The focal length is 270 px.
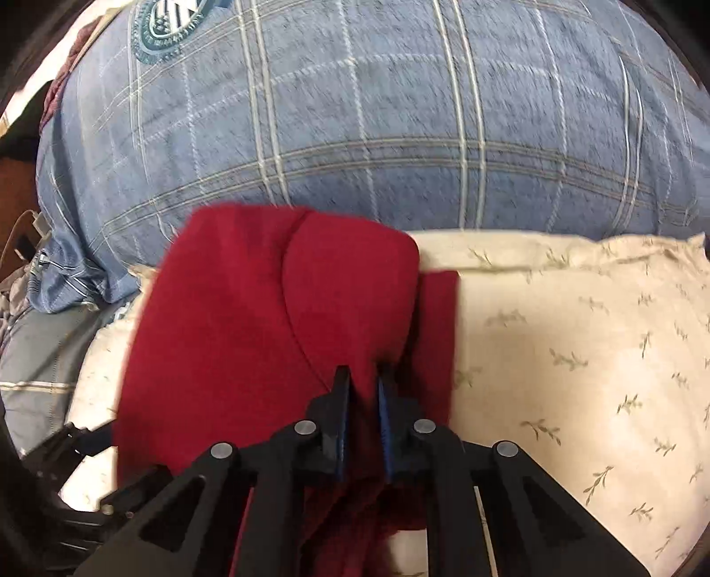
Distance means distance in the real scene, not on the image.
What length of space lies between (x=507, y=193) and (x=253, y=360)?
0.23m

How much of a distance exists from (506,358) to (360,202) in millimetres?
173

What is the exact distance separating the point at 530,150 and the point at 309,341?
222 mm

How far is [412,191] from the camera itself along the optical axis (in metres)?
0.21

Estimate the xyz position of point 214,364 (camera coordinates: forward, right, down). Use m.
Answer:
(0.139, -0.085, 0.036)

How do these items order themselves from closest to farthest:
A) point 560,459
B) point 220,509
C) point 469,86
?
point 220,509 < point 560,459 < point 469,86

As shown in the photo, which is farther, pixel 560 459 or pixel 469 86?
pixel 469 86

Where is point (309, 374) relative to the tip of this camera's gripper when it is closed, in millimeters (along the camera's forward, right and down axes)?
(5, -27, 1)

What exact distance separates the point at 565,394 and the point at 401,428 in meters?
0.12

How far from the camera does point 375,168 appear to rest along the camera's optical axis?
0.672ft

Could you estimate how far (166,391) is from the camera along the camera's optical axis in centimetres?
13.6

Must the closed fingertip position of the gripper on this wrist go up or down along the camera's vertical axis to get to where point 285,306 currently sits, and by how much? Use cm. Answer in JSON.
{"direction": "up", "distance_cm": 3.4}

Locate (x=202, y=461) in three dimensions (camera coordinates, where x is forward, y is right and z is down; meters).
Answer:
(0.057, -0.044, 0.045)

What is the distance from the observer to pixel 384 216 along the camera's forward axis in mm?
238

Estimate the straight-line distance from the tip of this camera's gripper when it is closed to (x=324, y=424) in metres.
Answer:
0.05

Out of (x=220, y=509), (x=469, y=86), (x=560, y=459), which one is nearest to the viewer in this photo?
(x=220, y=509)

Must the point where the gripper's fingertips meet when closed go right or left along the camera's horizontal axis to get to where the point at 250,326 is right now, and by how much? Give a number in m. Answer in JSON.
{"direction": "left", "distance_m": 0.065}

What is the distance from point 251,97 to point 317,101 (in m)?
0.06

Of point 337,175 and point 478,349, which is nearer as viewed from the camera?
point 478,349

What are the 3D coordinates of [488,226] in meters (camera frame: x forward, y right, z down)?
(0.223, 0.117, -0.069)

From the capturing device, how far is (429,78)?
0.492ft

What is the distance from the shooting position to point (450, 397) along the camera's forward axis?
136 millimetres

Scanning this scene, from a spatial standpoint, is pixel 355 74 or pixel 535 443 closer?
pixel 535 443

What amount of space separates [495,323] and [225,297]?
0.17m

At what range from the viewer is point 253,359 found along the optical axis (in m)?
0.14

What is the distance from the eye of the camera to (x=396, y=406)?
0.293 ft

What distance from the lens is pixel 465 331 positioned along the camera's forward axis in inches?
6.37
